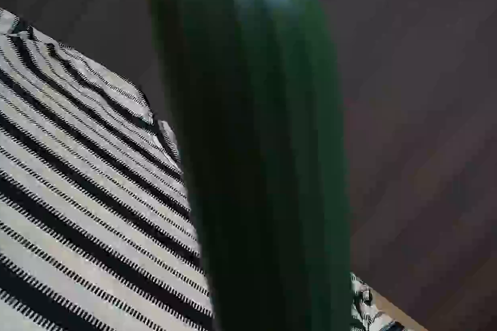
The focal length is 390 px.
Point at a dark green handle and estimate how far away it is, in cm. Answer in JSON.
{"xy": [240, 25], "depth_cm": 5.4}
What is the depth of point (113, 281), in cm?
20.8
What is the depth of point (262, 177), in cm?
6.1
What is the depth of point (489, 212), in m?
1.109
